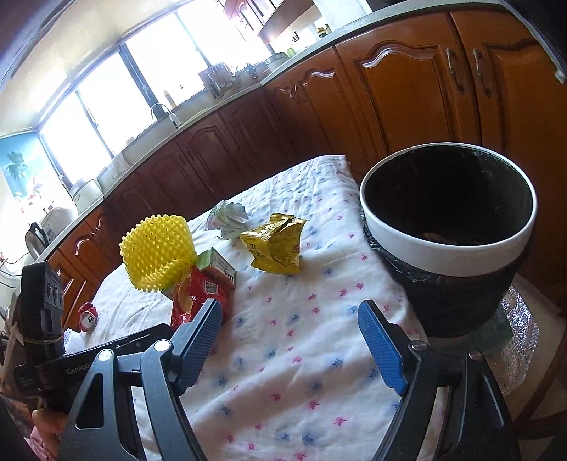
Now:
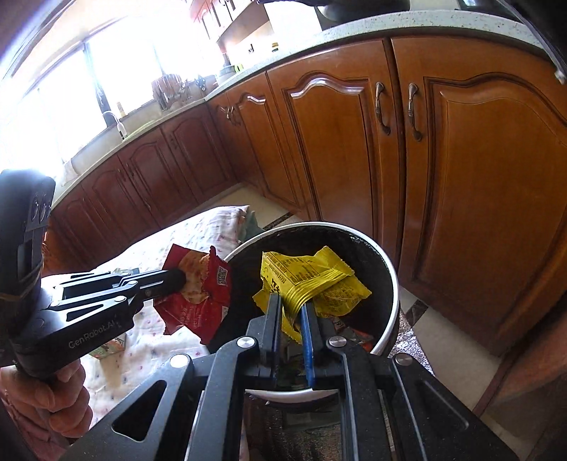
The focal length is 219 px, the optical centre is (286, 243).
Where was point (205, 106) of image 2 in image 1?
[261, 90]
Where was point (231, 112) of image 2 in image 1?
[294, 90]
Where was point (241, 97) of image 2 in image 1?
[305, 74]
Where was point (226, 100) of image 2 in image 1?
[287, 81]
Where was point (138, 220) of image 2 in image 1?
[199, 203]
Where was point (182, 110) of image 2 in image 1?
[238, 95]
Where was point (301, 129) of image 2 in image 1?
[376, 96]
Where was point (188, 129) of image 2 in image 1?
[247, 112]
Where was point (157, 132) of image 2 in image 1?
[215, 116]
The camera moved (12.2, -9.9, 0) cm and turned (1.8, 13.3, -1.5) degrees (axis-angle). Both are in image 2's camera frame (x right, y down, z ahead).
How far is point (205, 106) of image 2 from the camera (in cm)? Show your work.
In image 1: (261, 90)
Lens distortion: too large to triangulate
Depth: about 118.3 cm
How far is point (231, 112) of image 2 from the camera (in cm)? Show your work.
In image 1: (294, 90)
Lens distortion: too large to triangulate
Depth: about 94.6 cm
